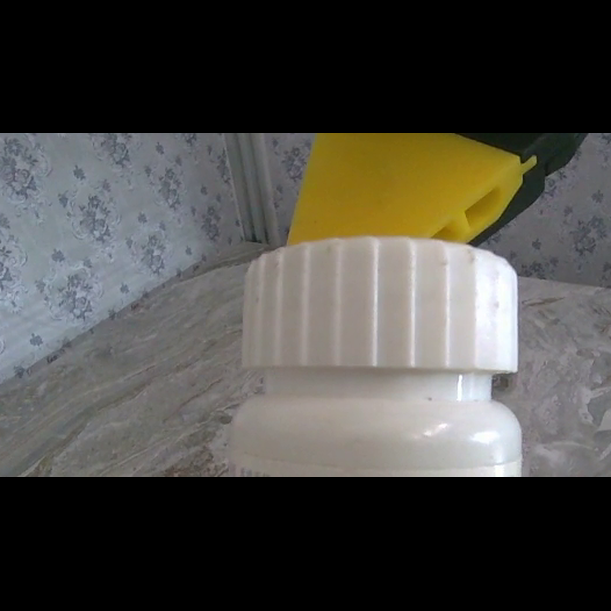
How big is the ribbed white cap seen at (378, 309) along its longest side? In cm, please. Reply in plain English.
Roughly 3.8 cm.
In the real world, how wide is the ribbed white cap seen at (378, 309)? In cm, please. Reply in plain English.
Roughly 1.5 cm.
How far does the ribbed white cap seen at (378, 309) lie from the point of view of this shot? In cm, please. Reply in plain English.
Close to 5.1 cm.
